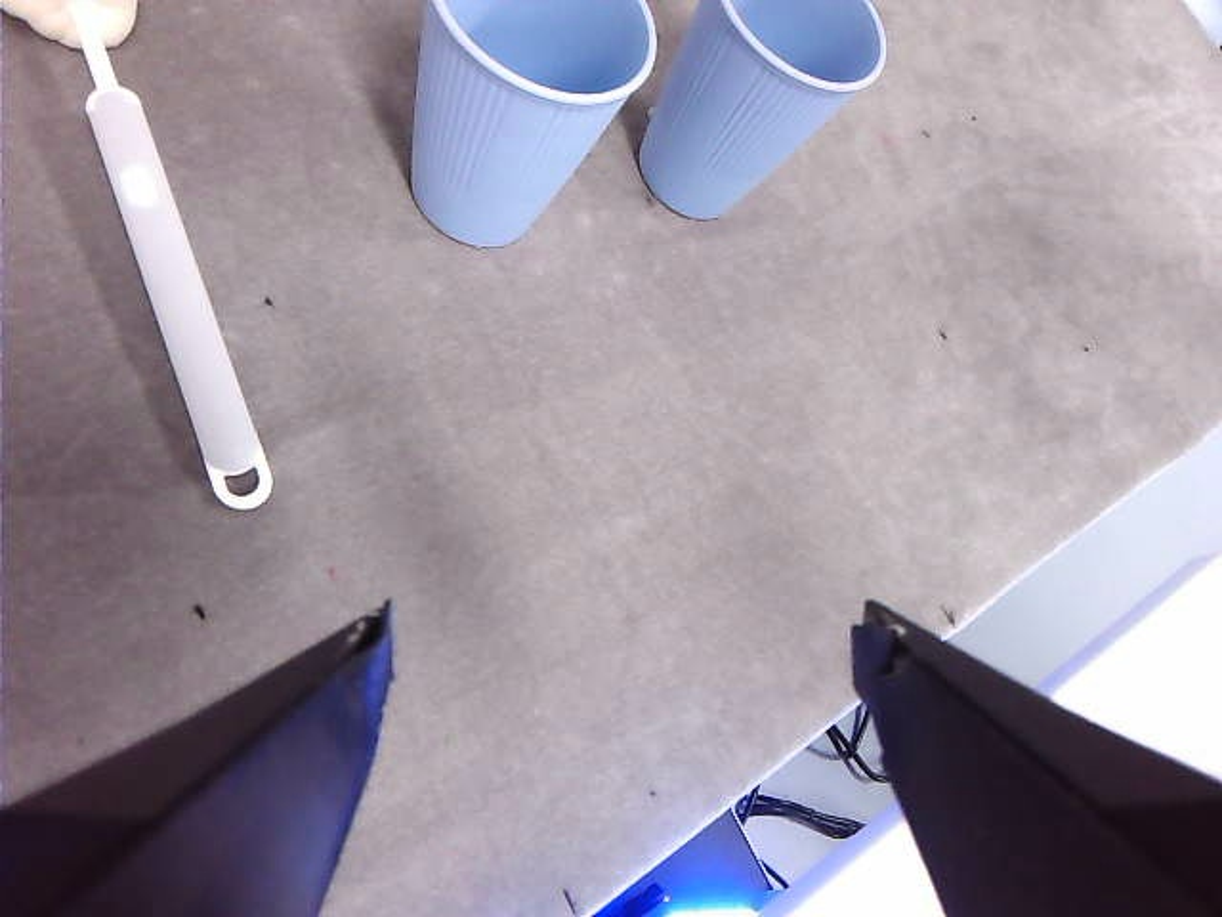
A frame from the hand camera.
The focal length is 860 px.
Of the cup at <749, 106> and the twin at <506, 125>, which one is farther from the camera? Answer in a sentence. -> As for the twin at <506, 125> and the cup at <749, 106>, the farther away is the cup.
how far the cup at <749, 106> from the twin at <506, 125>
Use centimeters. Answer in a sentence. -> The actual distance between the cup at <749, 106> and the twin at <506, 125> is close to 10.8 centimeters.
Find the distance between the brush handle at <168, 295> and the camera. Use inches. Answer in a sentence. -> Seen from the camera, the brush handle at <168, 295> lies at a depth of 12.0 inches.
